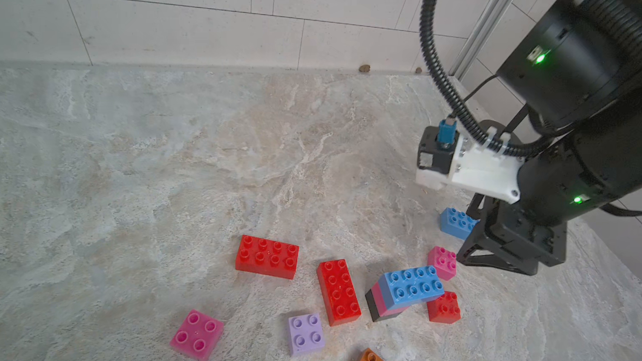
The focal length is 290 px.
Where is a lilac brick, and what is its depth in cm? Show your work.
Pixel: (307, 340)
Edges: (289, 336), (321, 330)
Apparent size = sqrt((321 - 289)^2 + (336 - 330)^2) = 33 px
Physical size ≈ 3.0 cm
Distance from the camera = focal length * physical size / apparent size = 290 * 3.0 / 33 = 26.4 cm
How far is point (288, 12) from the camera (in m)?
0.49
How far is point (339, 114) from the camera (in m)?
0.49
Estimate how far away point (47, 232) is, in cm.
26.7
